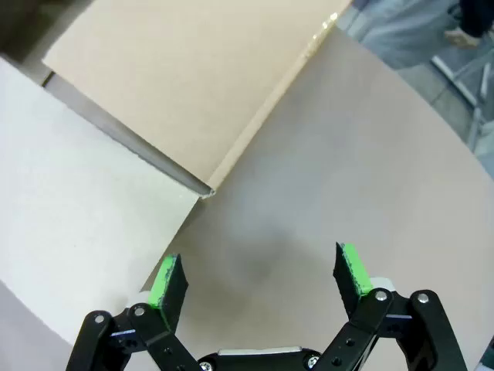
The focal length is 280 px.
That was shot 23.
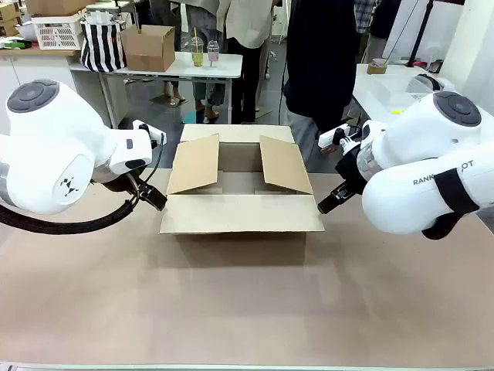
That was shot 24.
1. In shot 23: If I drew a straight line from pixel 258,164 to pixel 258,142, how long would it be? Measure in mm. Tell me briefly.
The distance from pixel 258,164 to pixel 258,142 is 18 mm.
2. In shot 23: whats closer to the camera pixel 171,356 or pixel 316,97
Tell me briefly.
In the comparison between pixel 171,356 and pixel 316,97, the closer to the camera is pixel 171,356.
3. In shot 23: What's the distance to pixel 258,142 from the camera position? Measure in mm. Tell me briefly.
Seen from the camera, pixel 258,142 lies at a depth of 229 mm.
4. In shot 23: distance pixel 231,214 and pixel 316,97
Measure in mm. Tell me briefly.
Pixel 231,214 and pixel 316,97 sit about 126 mm from each other.
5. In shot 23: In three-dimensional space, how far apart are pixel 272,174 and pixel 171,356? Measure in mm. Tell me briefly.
Between pixel 272,174 and pixel 171,356, the distance is 172 mm.
